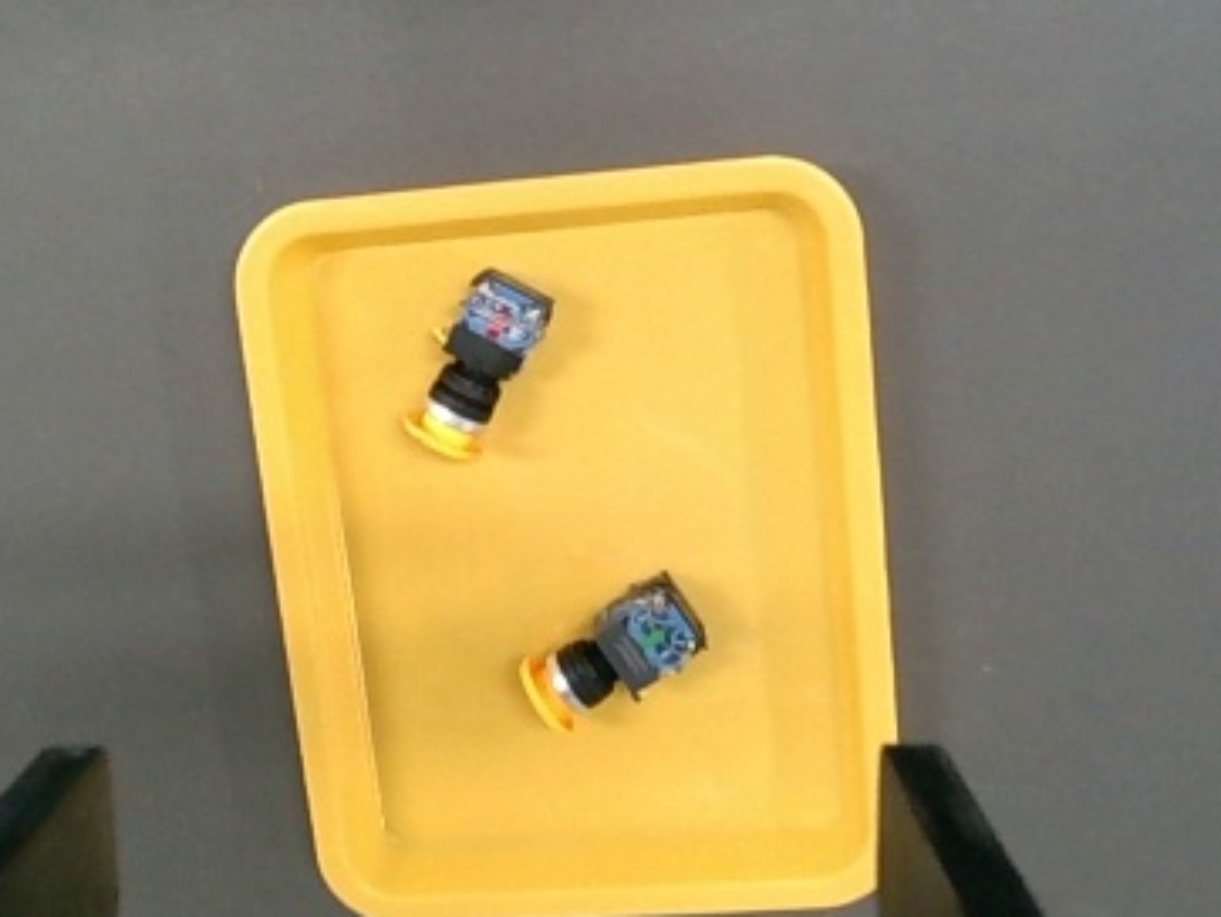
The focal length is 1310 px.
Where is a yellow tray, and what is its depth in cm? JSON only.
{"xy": [686, 429], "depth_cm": 58.0}
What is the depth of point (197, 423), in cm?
60.4
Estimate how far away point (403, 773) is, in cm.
61.9
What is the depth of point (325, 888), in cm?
63.5
